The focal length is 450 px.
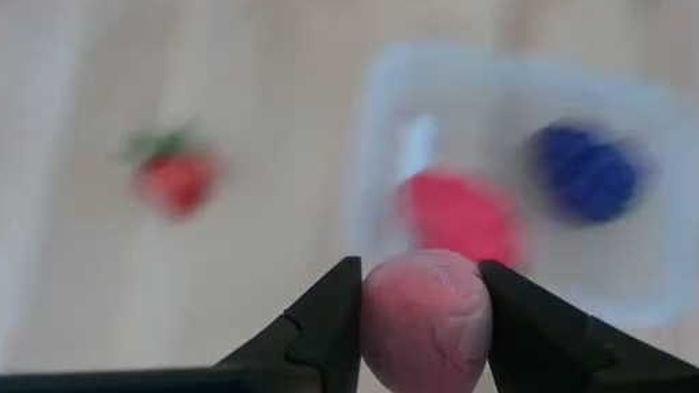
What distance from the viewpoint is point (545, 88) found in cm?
26.8

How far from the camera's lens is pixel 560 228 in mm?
256

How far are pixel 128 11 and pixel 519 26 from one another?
0.749 ft

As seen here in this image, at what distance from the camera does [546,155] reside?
0.24 m

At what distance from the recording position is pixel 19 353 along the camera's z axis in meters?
0.23

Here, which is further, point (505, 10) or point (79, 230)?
point (505, 10)

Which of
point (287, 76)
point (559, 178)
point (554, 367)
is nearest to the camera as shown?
point (554, 367)

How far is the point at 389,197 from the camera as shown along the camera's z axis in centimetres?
25.2

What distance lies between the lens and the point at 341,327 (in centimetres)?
7.2

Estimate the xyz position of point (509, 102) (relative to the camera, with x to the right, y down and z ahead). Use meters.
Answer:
(0.098, -0.057, 0.265)

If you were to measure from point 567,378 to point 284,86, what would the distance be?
0.23 m

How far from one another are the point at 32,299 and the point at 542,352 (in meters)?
0.25

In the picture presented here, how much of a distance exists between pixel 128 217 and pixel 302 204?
90 mm

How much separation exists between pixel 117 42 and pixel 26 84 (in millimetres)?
51

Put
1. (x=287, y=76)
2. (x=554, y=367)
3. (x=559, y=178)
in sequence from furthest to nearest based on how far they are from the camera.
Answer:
(x=287, y=76) > (x=559, y=178) > (x=554, y=367)

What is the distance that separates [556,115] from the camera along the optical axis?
0.27m

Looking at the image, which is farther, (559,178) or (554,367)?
(559,178)

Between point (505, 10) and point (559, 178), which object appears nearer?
point (559, 178)

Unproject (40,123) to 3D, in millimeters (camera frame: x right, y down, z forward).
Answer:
(-161, -38, 247)

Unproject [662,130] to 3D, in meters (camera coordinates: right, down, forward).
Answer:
(0.201, -0.043, 0.270)

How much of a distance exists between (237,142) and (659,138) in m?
0.26

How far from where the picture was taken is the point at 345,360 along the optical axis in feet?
0.25

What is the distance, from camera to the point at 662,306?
0.25 m
